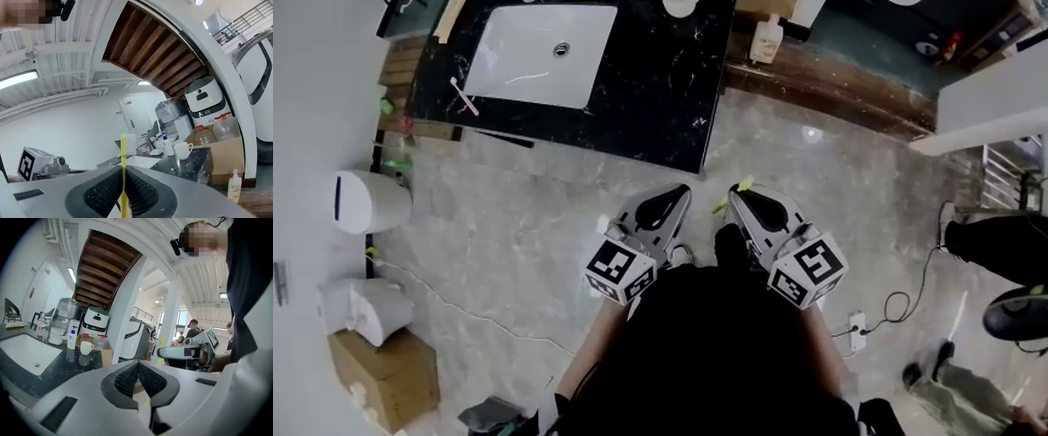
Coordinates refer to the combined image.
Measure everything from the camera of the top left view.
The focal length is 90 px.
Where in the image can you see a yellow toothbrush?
(123, 148)

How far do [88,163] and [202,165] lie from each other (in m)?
2.678

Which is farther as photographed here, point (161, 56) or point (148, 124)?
point (148, 124)

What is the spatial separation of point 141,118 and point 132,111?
1.629ft

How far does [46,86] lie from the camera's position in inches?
66.47

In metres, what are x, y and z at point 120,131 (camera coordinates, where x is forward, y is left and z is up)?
(2.960, 0.522, -0.769)

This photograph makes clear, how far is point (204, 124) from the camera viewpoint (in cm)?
114.9

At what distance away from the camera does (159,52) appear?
5.660 feet

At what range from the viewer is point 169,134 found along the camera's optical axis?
5.894ft

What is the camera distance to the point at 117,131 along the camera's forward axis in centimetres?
290.7

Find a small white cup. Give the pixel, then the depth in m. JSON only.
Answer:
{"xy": [183, 148], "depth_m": 0.448}

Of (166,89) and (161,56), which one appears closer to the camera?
(161,56)

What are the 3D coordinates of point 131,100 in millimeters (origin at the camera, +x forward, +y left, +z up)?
(3749, 218, 350)

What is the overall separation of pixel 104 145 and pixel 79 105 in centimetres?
149.6

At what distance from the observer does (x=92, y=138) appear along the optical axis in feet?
7.751

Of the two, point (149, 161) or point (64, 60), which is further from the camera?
point (64, 60)

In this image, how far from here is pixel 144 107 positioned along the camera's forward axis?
4021mm

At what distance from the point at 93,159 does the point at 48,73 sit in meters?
2.472

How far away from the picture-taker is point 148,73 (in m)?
2.337
